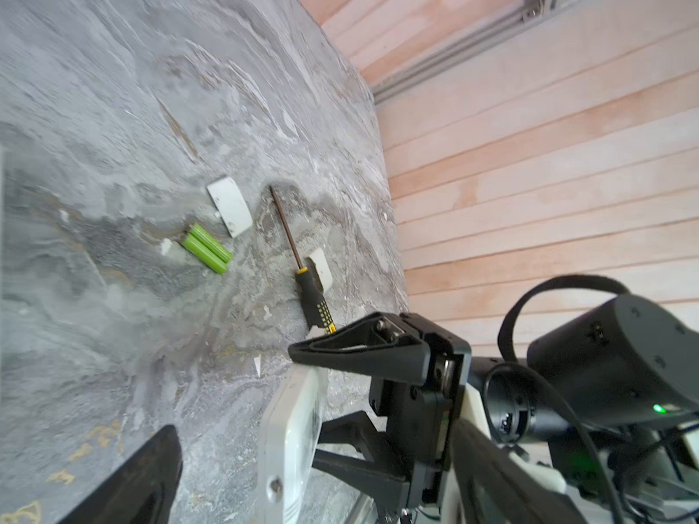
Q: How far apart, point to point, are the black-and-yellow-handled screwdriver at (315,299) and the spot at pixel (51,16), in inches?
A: roughly 11.6 in
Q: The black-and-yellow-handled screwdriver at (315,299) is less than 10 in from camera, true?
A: no
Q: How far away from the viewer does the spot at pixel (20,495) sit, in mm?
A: roughly 120 mm
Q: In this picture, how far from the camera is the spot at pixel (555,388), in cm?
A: roughly 19.1 cm
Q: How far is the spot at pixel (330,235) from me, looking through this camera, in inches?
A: roughly 17.5 in
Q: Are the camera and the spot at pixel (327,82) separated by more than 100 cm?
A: no
